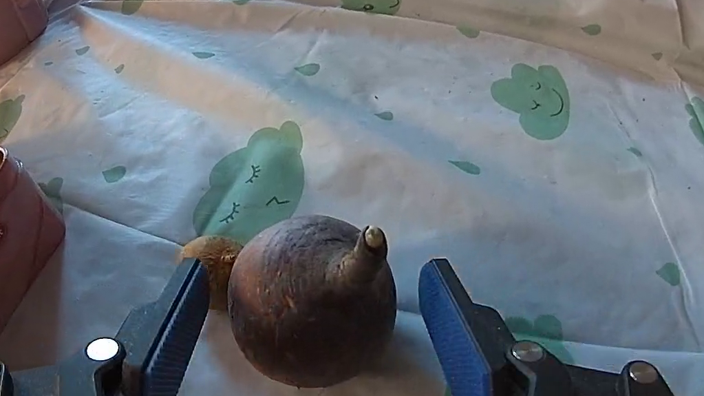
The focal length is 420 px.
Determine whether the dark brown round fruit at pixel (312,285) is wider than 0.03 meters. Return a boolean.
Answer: True
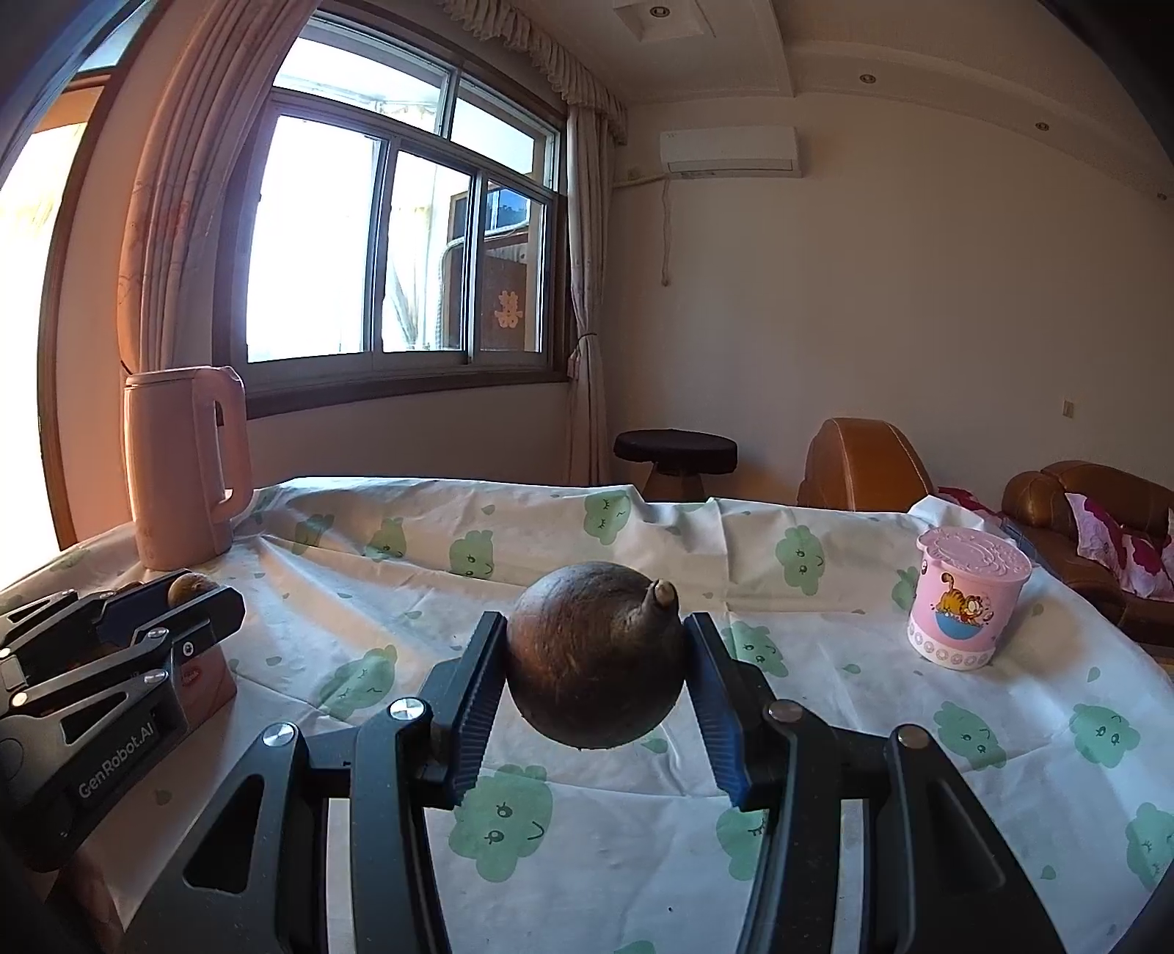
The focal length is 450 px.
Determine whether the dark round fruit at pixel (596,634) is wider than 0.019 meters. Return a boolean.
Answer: True
